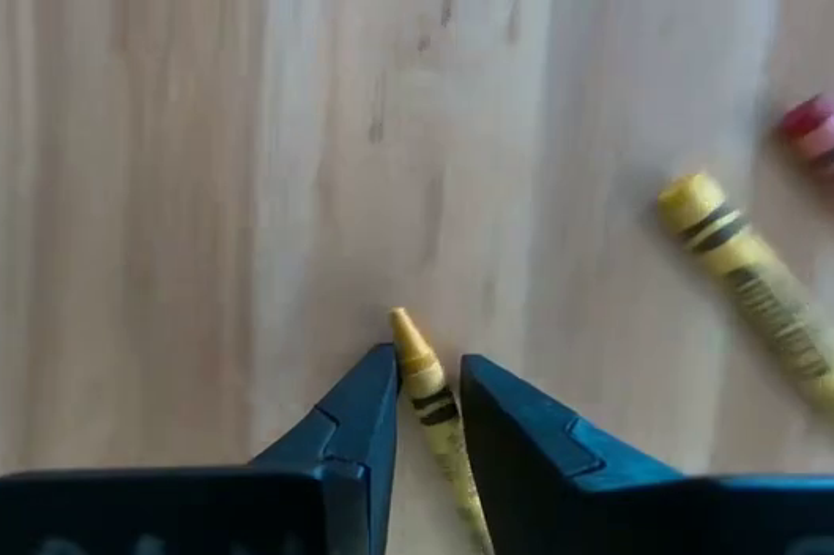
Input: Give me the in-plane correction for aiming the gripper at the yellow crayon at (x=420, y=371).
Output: Approximately 0.4 cm to the left and 0.4 cm up.
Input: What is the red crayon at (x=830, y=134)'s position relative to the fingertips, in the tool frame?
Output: I'd say 7.4 cm to the right, 4.8 cm up and 0.6 cm forward.
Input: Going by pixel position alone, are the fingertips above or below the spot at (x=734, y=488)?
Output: The fingertips appear above the spot at (x=734, y=488) in the image.
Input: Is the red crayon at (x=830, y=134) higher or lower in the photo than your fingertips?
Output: The red crayon at (x=830, y=134) is higher in the photo.
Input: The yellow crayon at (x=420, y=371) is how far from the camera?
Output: Its depth is about 10.3 cm.
